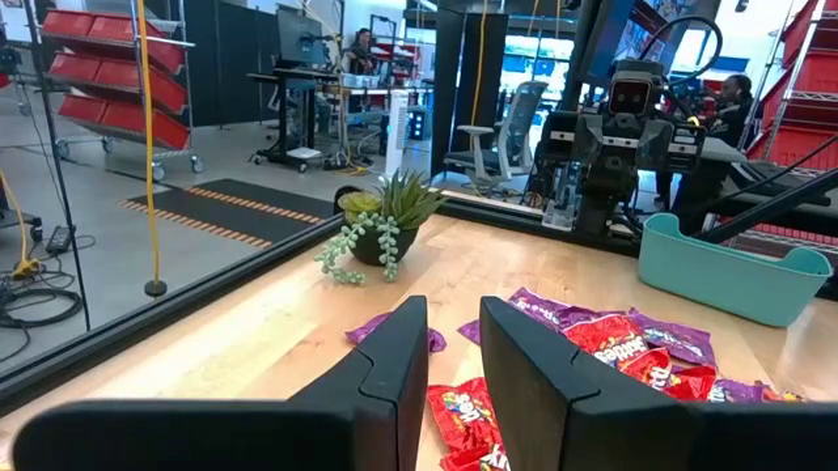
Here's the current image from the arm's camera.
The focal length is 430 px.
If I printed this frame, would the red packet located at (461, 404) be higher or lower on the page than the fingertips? lower
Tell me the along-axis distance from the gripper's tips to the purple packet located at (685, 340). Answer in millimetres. 268 mm
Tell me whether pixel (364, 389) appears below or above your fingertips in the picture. below
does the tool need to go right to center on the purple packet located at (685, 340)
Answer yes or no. yes
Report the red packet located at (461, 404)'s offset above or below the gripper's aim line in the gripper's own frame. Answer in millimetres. down by 163 mm
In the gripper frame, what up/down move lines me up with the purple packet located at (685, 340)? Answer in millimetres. down by 185 mm
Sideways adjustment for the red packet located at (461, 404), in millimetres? right by 18 mm
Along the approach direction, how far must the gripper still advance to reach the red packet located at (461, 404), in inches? 6.0 in
